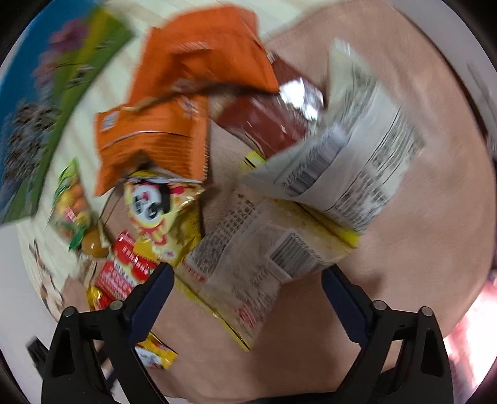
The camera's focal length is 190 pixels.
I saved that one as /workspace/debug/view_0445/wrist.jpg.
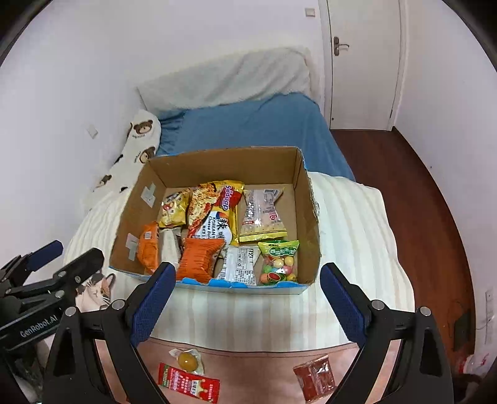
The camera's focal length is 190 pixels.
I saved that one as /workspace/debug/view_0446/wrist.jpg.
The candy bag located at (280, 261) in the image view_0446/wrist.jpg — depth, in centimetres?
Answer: 30.6
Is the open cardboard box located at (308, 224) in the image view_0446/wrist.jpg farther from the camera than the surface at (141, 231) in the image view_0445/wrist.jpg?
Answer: Yes.
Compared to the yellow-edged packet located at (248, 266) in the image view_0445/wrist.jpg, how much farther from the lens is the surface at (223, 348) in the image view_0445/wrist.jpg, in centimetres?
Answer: 4.2
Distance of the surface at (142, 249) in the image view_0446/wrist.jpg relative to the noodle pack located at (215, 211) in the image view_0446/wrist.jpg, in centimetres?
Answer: 15.8
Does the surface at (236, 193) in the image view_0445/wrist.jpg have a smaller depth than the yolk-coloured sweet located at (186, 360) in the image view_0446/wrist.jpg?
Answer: Yes.
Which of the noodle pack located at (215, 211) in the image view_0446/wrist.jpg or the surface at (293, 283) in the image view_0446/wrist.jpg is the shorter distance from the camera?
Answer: surface at (293, 283) in the image view_0446/wrist.jpg
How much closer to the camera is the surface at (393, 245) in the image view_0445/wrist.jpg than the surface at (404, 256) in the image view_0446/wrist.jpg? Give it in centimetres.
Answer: 82.8
